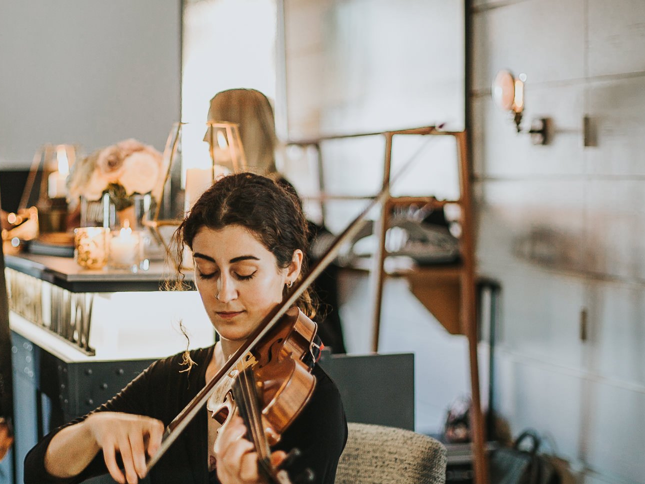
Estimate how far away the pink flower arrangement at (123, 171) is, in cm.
234.6
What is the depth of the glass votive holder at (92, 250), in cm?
214.6
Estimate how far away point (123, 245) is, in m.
2.160
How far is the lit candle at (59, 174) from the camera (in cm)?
318.6
